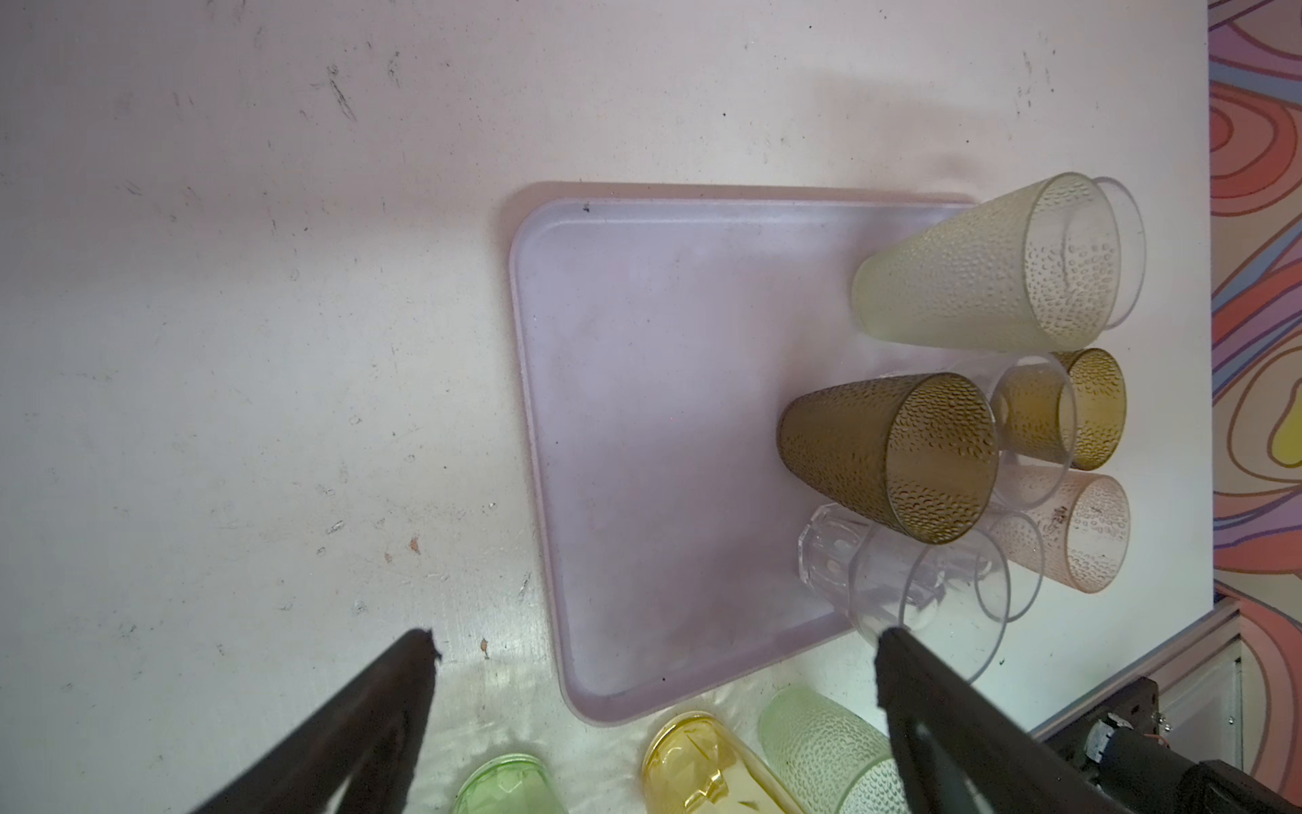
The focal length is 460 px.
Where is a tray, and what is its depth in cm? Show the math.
Position in the image: (684, 320)
Edge pixels: (732, 678), (735, 202)
Size in the image = sqrt((735 - 732)**2 + (678 - 202)**2) = 476 px
True size ~ 27.7 cm
Depth = focal length * true size / size in the image = 460 * 27.7 / 476 = 26.8 cm
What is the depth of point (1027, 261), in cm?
21.7
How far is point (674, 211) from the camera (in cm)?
26.2
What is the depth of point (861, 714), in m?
0.335
